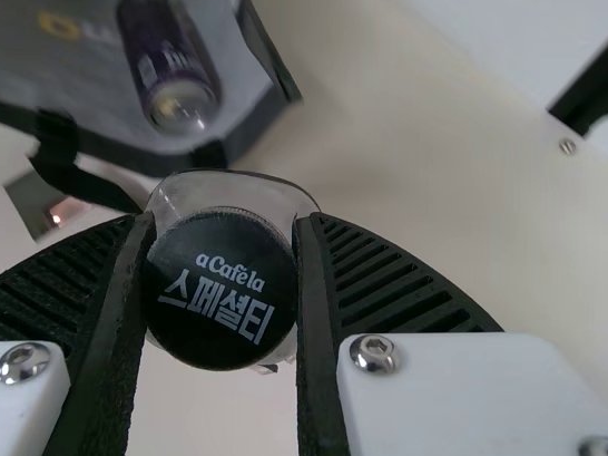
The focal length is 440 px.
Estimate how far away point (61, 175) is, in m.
0.35
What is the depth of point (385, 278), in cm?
8.8
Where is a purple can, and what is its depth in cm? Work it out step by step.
Pixel: (174, 88)
Edges: (132, 72), (195, 51)
Size in the image = √((195 − 132)² + (72 − 51)²) = 66 px
Actual size ≈ 5.5 cm
Distance from the camera = focal length × actual size ÷ size in the image = 440 × 5.5 ÷ 66 = 36.7 cm
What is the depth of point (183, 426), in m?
0.30
